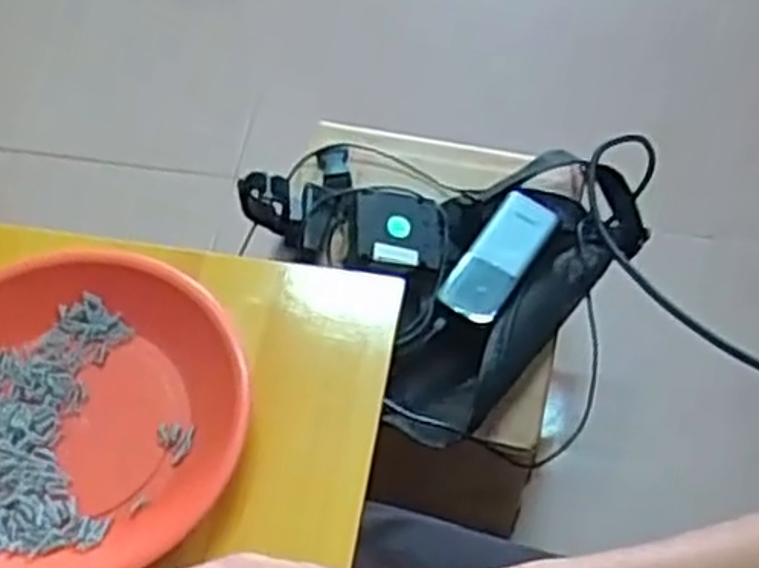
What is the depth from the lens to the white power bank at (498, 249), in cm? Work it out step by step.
Edges: (537, 200), (459, 315)
True span across the view ≈ 12.1 cm
Apparent span = √((537 − 459)² + (315 − 200)²) = 139 px
Focal length ≈ 960 px
Depth = focal length × true span ÷ apparent span = 960 × 12.1 ÷ 139 = 83.6 cm
